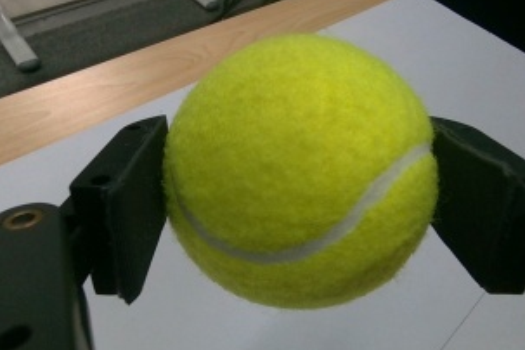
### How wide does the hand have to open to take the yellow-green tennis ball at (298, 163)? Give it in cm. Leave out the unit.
5.4

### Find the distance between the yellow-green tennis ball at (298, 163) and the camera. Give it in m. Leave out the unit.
0.061

